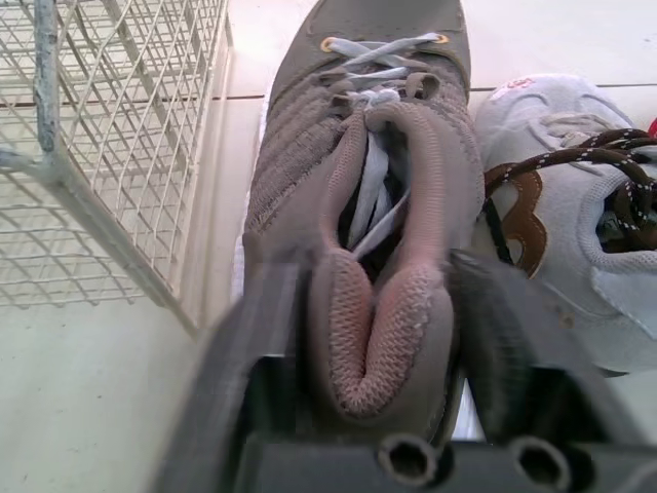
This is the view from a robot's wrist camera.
Can you tell how far the large taupe shoe at [359, 154] is from the camera? I need it in inches. Answer: about 3.9 inches
Measure the large taupe shoe at [359, 154] to the surface at [532, 293], straight line. I need it in inches. Answer: about 2.0 inches
Using depth, how far is the surface at [619, 376] from the small pale shoe at [576, 206]? I need it in inches. Answer: about 2.4 inches
need distance the surface at [37, 415] to the surface at [395, 91]
I need it in inches. Answer: about 6.9 inches
what depth is the small pale shoe at [576, 206] at
I need it in inches. Answer: about 5.4 inches
How far away from the viewer does the surface at [395, 91] sit? I need it in inches. Answer: about 4.7 inches
